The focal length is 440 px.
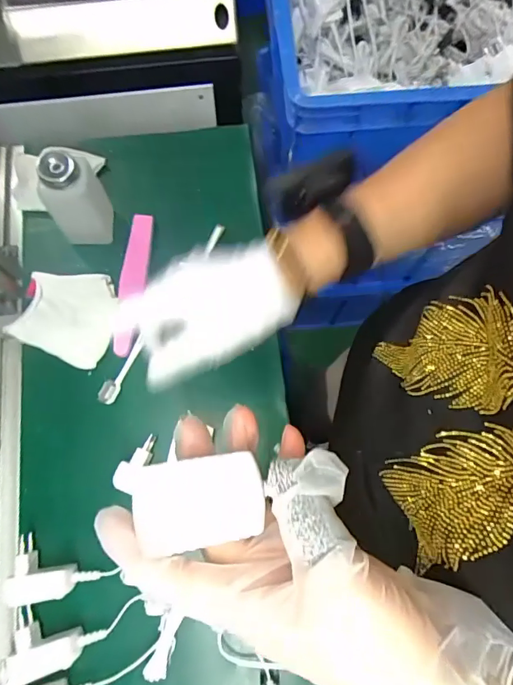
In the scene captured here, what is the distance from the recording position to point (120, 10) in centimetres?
55.8

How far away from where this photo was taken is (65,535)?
0.48 m

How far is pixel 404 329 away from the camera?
0.34 meters

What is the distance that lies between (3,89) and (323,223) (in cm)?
55.1

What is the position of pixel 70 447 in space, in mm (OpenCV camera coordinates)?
(-219, 123, 524)

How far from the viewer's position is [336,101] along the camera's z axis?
1.608ft

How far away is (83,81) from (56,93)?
0.04 meters

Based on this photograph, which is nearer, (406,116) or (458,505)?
(458,505)

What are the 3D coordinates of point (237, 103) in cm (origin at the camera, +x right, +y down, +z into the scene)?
(-2.9, -36.2, 67.5)

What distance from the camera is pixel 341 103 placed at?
491mm

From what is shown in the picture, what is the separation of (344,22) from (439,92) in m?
0.31

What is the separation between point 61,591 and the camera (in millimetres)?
428

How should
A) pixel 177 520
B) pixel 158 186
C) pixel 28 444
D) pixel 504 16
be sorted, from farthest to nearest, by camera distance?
pixel 504 16 → pixel 158 186 → pixel 28 444 → pixel 177 520

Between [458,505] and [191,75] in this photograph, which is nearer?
[458,505]

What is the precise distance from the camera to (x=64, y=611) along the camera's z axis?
0.45 metres

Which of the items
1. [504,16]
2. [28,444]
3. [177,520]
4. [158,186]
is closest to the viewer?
[177,520]

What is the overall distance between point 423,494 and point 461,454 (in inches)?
1.19

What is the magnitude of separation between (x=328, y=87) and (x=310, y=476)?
0.61m

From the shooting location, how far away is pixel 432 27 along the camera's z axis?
0.67 meters

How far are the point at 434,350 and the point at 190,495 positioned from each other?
166 millimetres

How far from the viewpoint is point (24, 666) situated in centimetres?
40.1

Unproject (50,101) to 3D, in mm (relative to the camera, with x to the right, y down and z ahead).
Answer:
(-289, -339, 626)

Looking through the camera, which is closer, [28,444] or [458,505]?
[458,505]
